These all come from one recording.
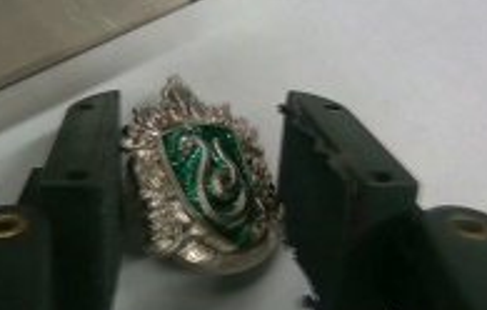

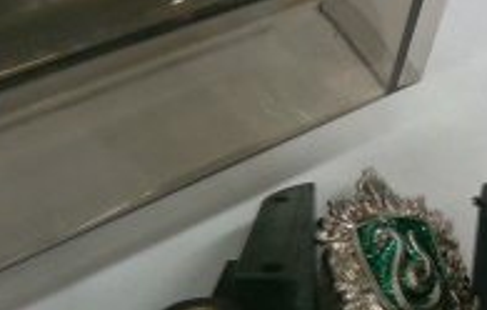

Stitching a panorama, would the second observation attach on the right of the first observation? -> no
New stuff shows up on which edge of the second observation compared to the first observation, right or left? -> left
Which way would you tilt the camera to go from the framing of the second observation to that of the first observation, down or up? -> down
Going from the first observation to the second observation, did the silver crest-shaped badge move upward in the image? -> no
